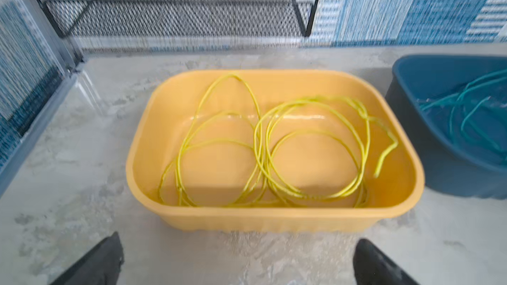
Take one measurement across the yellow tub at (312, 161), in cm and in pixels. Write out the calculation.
Real span ≈ 24.4 cm
Edge pixels: (129, 150), (414, 150)
Apparent span = 414 - 129 = 285 px
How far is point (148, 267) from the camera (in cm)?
20.5
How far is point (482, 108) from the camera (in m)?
0.322
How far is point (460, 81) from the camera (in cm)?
31.7
